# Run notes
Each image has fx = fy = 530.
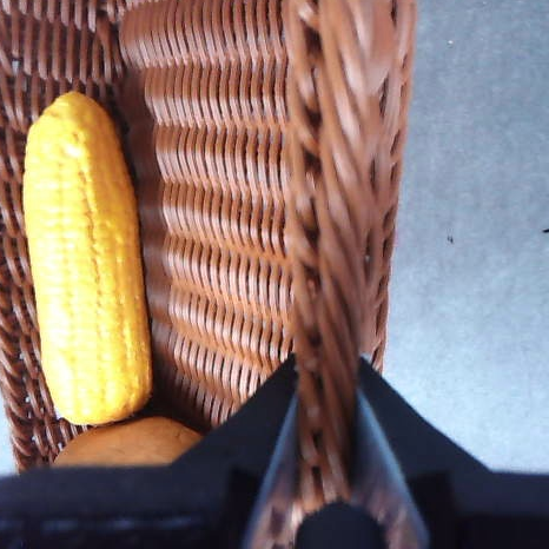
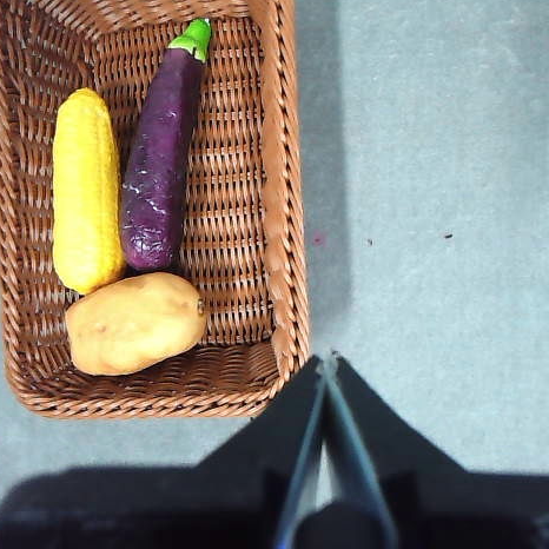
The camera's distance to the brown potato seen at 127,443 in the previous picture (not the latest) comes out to 21.5 cm.
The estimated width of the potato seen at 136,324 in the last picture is 5.6 cm.
